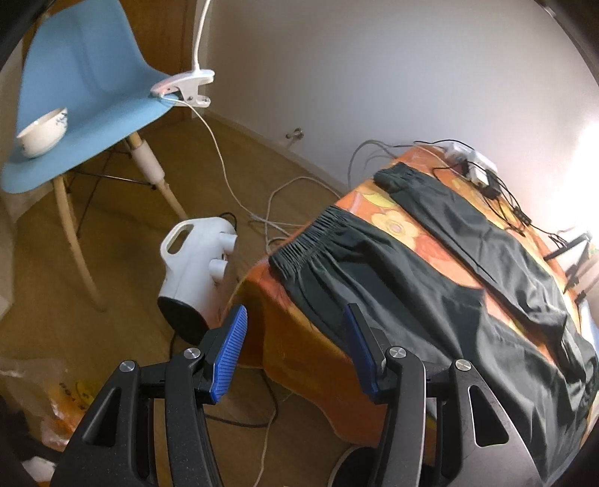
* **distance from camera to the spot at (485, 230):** 275 millimetres
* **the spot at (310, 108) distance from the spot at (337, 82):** 151 millimetres
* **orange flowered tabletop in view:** true
